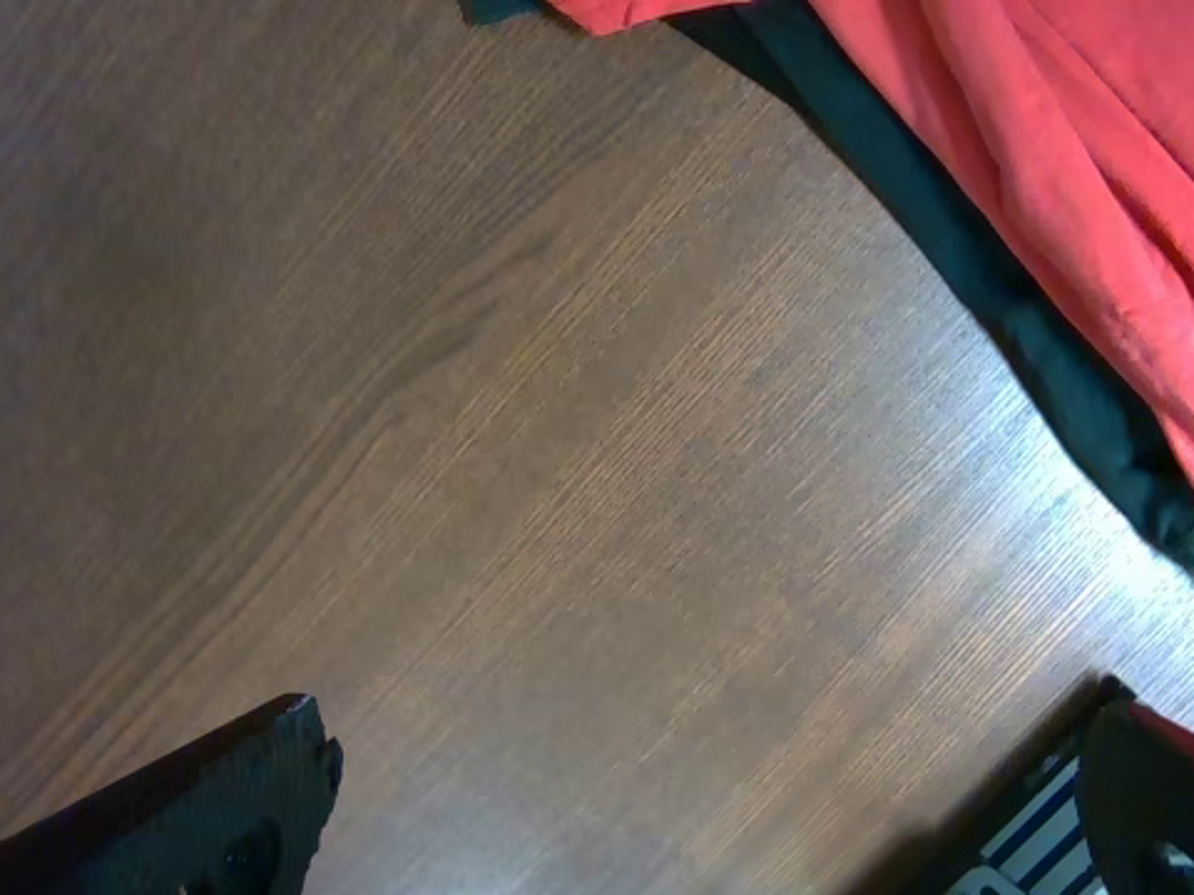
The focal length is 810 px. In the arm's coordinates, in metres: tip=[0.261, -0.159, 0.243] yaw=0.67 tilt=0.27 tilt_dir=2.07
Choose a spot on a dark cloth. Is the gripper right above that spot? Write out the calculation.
Dark cloth: pixel (1140, 486)
Where the gripper would land: (679, 429)
Gap right in the picture ~ 0.202 m
Gap up in the picture ~ -0.025 m
Picture right, in the arm's axes = (cos(yaw), sin(yaw)) = (cos(0.67), sin(0.67)) = (0.784, 0.621)
Picture up, in the arm's axes = (-sin(yaw), cos(yaw)) = (-0.621, 0.784)
Move = gap right * picture right + gap up * picture up = 0.202 * (0.784, 0.621) + (-0.025) * (-0.621, 0.784) = (0.174, 0.106) m
Goal = tip + move = (0.261, -0.159) + (0.174, 0.106) = (0.435, -0.053) m
Length of the move = sqrt(0.174**2 + 0.106**2) = 0.204 m
Lined up (within 0.02 m)? 0.204 >= 0.02, so no
